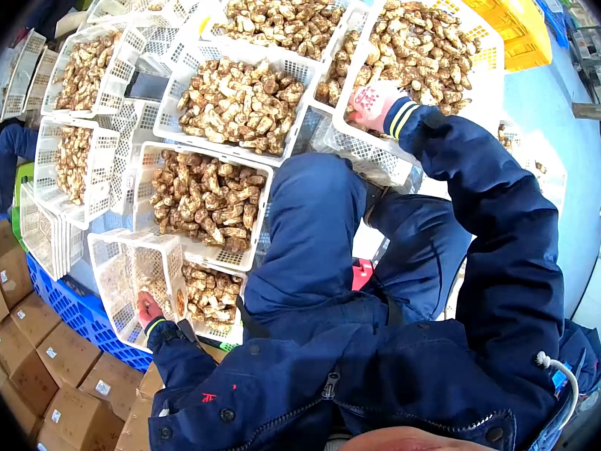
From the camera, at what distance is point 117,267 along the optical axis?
0.648 metres

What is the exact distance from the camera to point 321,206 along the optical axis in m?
0.347

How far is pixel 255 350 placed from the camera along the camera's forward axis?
0.237m

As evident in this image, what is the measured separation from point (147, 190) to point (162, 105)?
0.298 meters

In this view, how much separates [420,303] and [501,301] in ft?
0.886

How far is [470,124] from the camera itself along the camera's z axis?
211 mm

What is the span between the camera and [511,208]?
0.173 metres

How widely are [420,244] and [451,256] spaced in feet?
0.242

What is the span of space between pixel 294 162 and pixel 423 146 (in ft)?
0.674

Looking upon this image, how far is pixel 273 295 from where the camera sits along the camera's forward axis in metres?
0.423

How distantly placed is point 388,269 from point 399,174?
352 millimetres

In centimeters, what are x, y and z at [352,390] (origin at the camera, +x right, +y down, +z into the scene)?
(4.3, 14.3, 15.8)

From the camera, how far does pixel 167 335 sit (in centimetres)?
42.0

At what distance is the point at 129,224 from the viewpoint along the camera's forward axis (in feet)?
2.677

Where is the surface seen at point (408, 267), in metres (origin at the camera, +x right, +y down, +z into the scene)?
(0.221, 0.088, 0.435)

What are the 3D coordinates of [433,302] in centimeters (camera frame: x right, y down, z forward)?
(27.8, 16.3, 41.0)

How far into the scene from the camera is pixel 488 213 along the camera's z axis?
20.3cm
